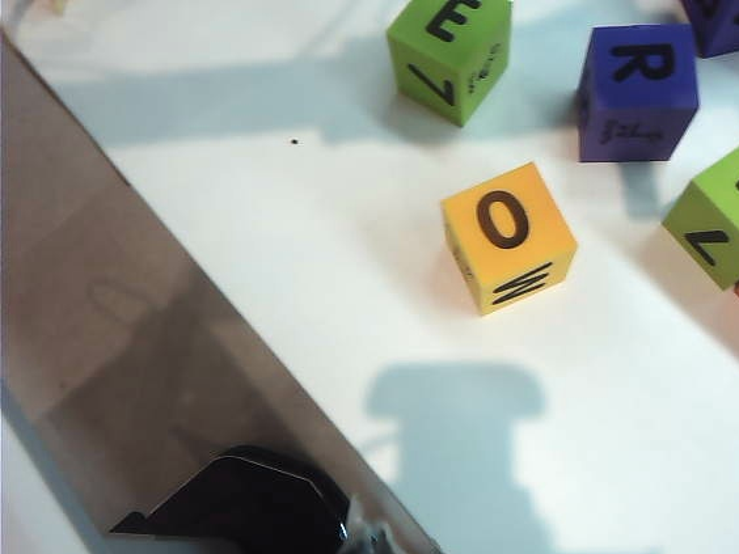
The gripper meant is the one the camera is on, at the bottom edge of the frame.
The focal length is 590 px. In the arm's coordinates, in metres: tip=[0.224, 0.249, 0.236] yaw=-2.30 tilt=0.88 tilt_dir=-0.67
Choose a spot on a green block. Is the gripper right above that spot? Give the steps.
Green block: at (450, 45)
Spot straight below the gripper: (444, 524)
Error right in the picture ≈ 0.003 m
Error up in the picture ≈ 0.236 m
Picture right, in the arm's axes = (cos(yaw), sin(yaw)) = (cos(-2.30), sin(-2.30)) = (-0.666, -0.746)
Picture up, in the arm's axes = (-sin(yaw), cos(yaw)) = (0.746, -0.666)
Move = error right × picture right + error up × picture up = 0.003 × (-0.666, -0.746) + 0.236 × (0.746, -0.666) = (0.174, -0.159) m
New position = tip + move = (0.224, 0.249) + (0.174, -0.159) = (0.398, 0.090) m
Distance to move = √(0.174² + (-0.159)²) = 0.236 m
Lined up (within 0.02 m)? 0.236 ≥ 0.02, so no
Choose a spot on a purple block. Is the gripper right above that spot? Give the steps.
Purple block: at (638, 92)
Spot straight below the gripper: (444, 524)
Error right in the picture ≈ 0.096 m
Error up in the picture ≈ 0.202 m
Picture right, in the arm's axes = (cos(yaw), sin(yaw)) = (cos(-2.30), sin(-2.30)) = (-0.666, -0.746)
Picture up, in the arm's axes = (-sin(yaw), cos(yaw)) = (0.746, -0.666)
Move = error right × picture right + error up × picture up = 0.096 × (-0.666, -0.746) + 0.202 × (0.746, -0.666) = (0.087, -0.206) m
New position = tip + move = (0.224, 0.249) + (0.087, -0.206) = (0.311, 0.043) m
Distance to move = √(0.087² + (-0.206)²) = 0.224 m
Lined up (within 0.02 m)? 0.224 ≥ 0.02, so no
